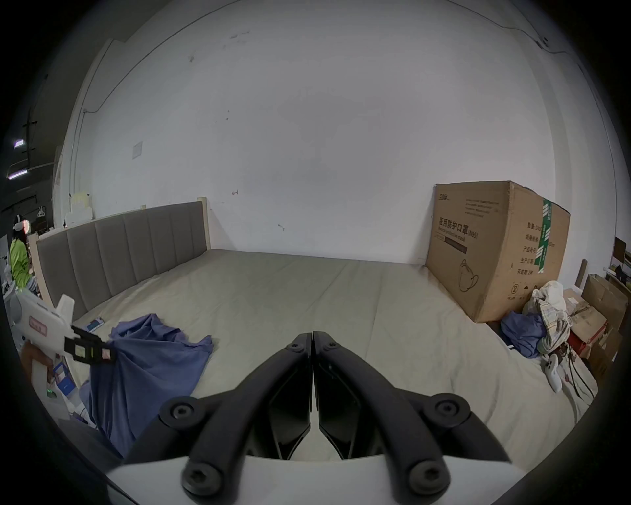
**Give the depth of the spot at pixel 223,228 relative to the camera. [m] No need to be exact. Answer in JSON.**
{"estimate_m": 1.23}

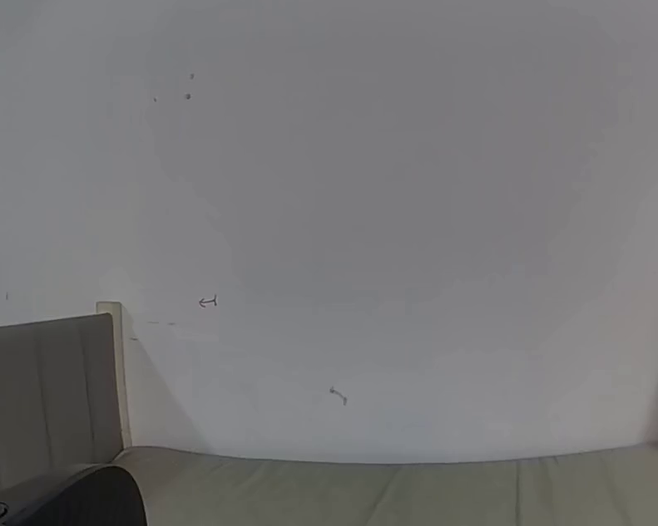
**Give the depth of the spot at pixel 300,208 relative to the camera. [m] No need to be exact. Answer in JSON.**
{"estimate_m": 1.16}

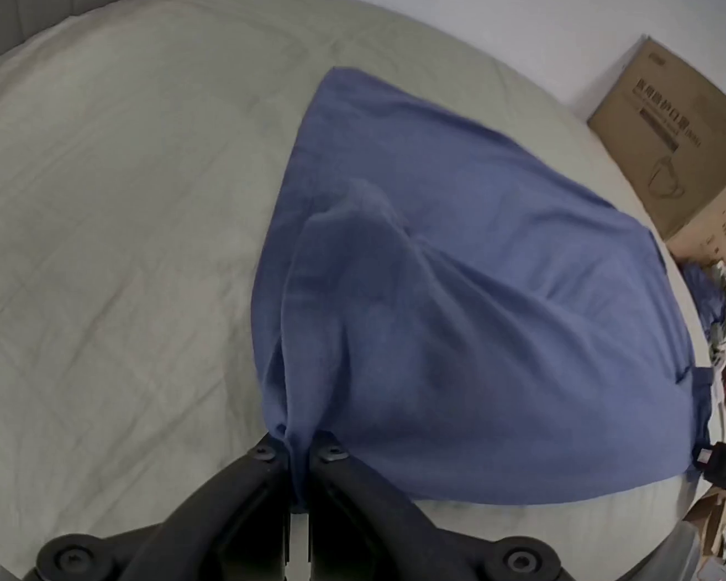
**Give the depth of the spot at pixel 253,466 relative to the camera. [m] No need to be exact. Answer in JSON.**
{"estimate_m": 0.08}

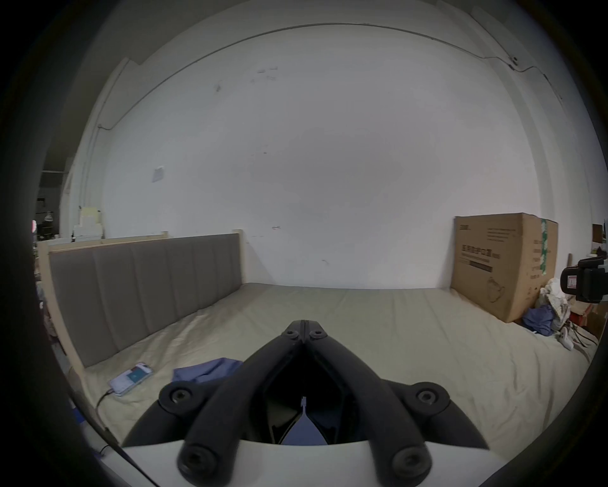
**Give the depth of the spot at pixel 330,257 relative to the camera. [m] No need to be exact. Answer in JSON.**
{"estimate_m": 1.16}

